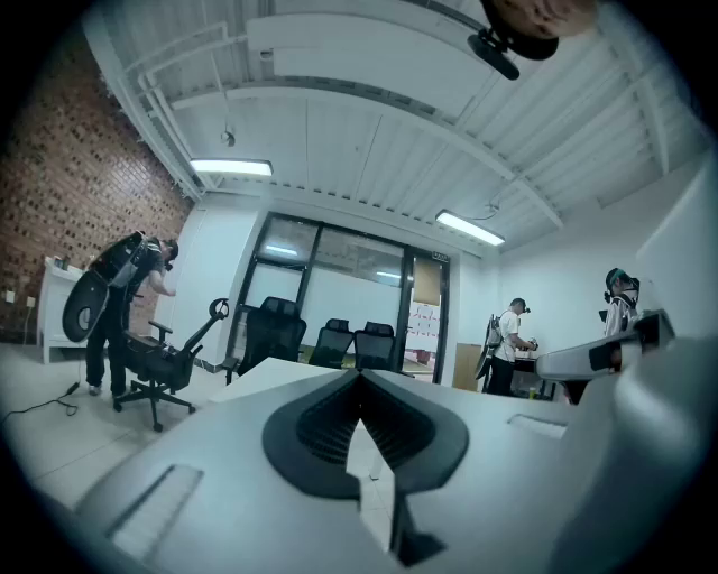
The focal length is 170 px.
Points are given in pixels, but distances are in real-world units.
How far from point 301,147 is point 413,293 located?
2.66 metres

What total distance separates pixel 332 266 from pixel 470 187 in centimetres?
224.4

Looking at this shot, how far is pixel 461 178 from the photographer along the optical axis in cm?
166.4

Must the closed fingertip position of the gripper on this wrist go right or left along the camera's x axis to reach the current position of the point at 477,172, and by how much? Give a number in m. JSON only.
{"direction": "right", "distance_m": 1.378}

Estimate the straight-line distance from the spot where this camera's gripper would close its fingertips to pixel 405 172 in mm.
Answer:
2298

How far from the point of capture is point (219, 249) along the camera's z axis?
199.5 cm

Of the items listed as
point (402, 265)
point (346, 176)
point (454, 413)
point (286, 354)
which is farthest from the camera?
point (402, 265)

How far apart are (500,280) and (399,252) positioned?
1.95 m

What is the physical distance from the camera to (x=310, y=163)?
1.84 m

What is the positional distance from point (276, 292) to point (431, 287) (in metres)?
2.56

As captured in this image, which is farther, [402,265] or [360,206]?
[402,265]

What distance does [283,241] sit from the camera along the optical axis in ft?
8.32

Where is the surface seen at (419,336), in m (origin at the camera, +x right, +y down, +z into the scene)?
(1.007, 0.845, 2.633)

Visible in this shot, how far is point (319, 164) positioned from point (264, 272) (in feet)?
5.65

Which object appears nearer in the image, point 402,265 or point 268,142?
point 268,142

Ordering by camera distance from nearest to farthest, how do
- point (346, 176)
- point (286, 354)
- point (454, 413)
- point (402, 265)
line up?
point (454, 413) → point (286, 354) → point (346, 176) → point (402, 265)

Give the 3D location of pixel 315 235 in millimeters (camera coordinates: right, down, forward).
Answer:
(-689, -818, 2657)

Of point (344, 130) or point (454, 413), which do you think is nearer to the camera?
point (454, 413)

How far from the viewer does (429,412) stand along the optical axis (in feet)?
0.21

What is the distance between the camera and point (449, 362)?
95.42 inches

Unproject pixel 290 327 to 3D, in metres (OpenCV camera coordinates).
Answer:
(-0.568, 0.353, 1.336)

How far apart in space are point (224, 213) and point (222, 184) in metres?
0.57

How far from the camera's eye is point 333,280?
8.466 ft

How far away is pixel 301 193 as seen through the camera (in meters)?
2.33

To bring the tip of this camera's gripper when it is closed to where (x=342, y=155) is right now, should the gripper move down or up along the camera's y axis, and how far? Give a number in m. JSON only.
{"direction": "up", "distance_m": 1.594}

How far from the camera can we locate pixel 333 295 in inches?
99.60

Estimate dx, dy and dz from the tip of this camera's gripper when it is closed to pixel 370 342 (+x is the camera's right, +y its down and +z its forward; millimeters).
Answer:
(132, 567, 1674)
